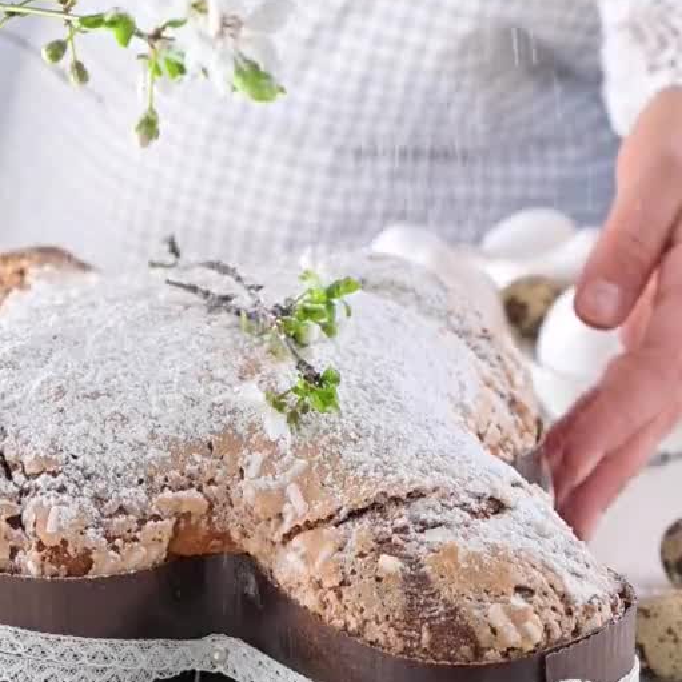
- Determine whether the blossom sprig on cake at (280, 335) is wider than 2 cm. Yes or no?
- Yes
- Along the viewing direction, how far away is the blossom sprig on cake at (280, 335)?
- 67.0 cm
